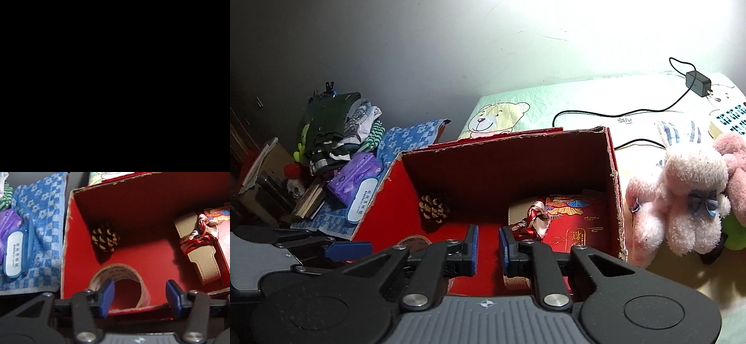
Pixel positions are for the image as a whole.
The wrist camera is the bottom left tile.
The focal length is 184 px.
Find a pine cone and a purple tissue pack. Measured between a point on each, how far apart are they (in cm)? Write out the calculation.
Pine cone: pixel (105, 236), depth: about 31.4 cm
Purple tissue pack: pixel (0, 235), depth: about 39.7 cm
Gap across the image: about 32.9 cm
Depth gap = 39.7 - 31.4 = 8.3 cm
Distance = sqrt(gap across the image^2 + depth gap^2) = sqrt(32.9^2 + 8.3^2) = 33.9 cm
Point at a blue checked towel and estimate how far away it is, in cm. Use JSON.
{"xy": [44, 213], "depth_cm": 47.6}
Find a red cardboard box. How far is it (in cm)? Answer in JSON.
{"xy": [69, 247], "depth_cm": 22.2}
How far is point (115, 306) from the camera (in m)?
0.292
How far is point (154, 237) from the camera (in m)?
0.351
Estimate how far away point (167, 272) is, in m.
0.308
